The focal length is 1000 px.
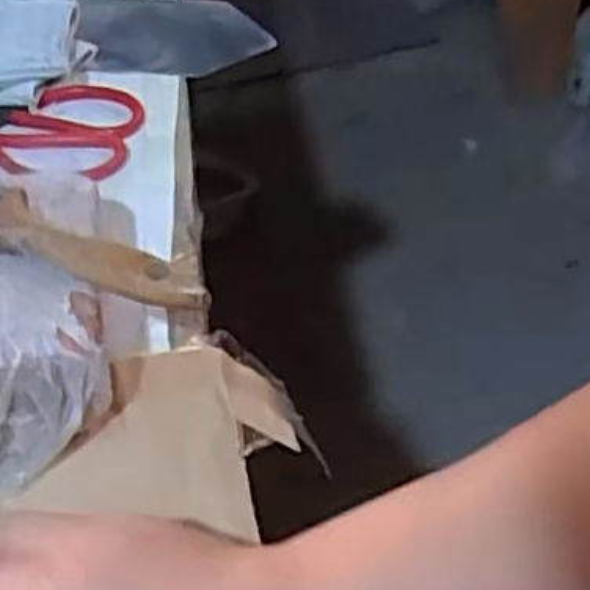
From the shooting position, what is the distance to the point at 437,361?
4.837 ft

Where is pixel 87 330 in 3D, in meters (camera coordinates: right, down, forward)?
(-0.088, 0.015, 0.424)

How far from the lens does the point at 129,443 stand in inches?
17.71

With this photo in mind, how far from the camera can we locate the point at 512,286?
152.6 centimetres

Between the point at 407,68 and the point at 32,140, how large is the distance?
133.5 cm

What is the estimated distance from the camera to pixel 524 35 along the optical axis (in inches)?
66.15

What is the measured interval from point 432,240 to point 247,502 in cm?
119.4

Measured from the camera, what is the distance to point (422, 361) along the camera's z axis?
147.8 cm

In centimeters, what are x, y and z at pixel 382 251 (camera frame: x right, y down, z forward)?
(13.0, -7.0, 158.4)

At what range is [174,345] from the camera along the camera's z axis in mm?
502

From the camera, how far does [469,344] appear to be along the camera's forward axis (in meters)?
1.478

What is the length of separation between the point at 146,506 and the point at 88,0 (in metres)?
0.450

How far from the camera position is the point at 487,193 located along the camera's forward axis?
63.52 inches

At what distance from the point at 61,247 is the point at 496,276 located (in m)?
1.161

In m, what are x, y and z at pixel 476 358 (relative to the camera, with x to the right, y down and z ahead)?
(0.244, 0.081, 1.464)

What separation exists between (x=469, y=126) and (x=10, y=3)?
1113 mm

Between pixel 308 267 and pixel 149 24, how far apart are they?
0.938 meters

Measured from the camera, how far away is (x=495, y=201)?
63.03 inches
